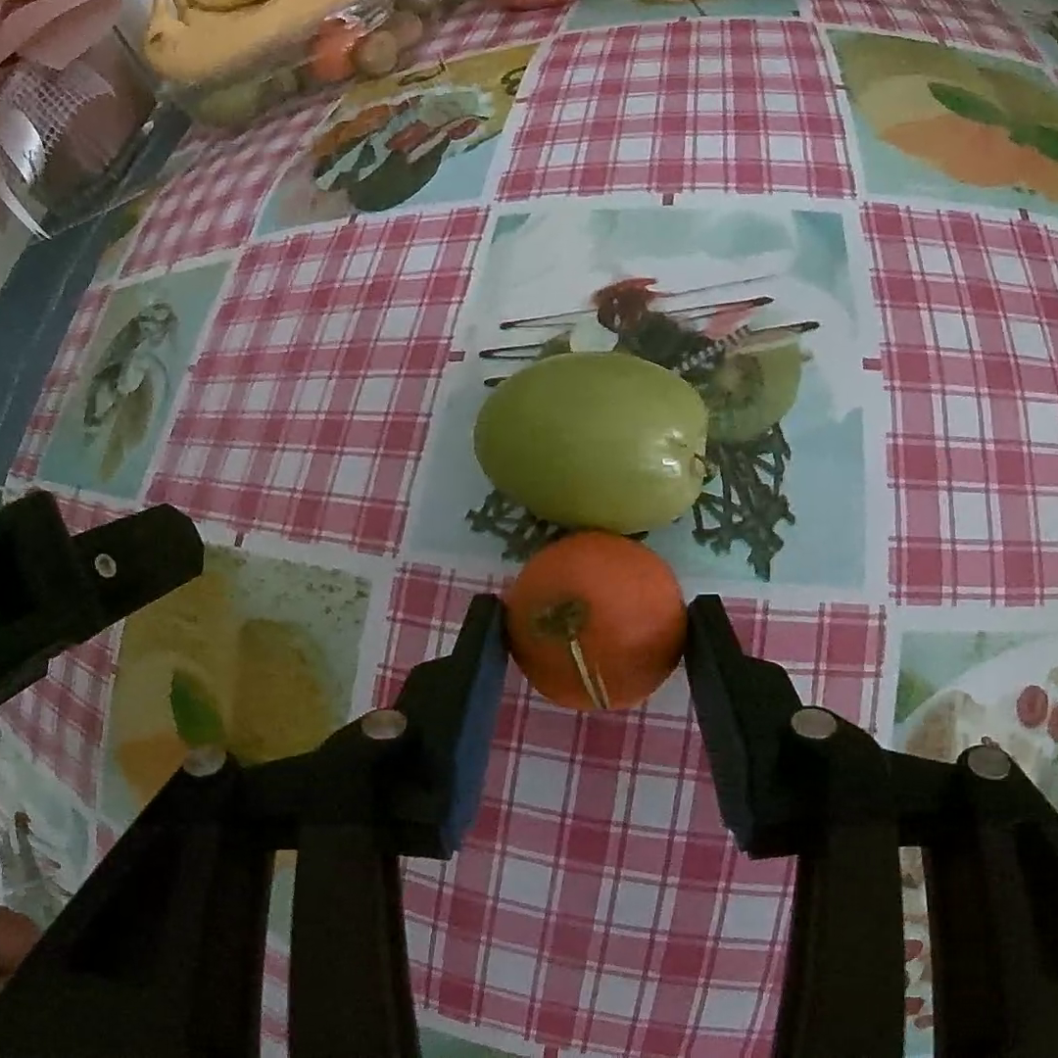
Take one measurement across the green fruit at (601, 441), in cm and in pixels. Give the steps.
True size ≈ 4.9 cm
Opposite edges: (474, 437), (705, 445)
Size in pixels = √((705 − 474)² + (445 − 437)²) = 231 px
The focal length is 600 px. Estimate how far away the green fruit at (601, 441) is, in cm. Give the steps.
Distance from the camera = focal length × true size ÷ size in pixels = 600 × 4.9 ÷ 231 = 12.7 cm
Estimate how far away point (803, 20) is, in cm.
21.0
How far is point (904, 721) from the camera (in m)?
0.112
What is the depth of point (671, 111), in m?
0.196
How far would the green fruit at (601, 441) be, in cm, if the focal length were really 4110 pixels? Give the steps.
Distance from the camera = focal length × true size ÷ size in pixels = 4110 × 4.9 ÷ 231 = 87.2 cm
